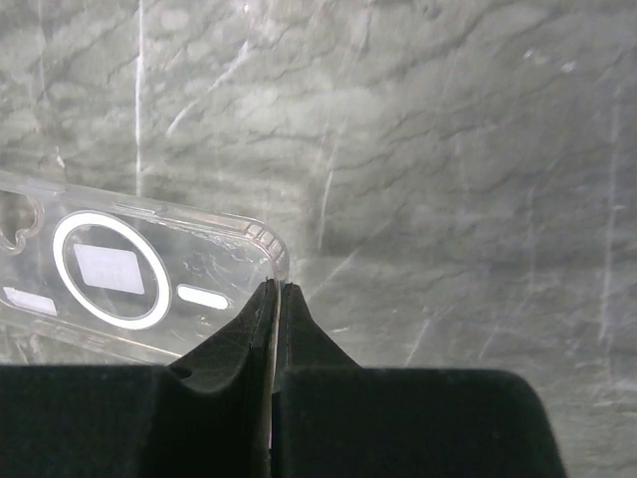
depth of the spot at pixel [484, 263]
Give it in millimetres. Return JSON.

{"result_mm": 156}

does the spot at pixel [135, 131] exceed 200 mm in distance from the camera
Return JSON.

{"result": false}

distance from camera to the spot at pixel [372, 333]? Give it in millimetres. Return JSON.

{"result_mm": 179}

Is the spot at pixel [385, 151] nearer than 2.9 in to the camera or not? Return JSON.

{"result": false}

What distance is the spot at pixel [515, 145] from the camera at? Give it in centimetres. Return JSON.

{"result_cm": 13.6}

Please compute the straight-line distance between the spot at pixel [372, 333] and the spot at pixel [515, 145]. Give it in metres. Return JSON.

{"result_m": 0.089}

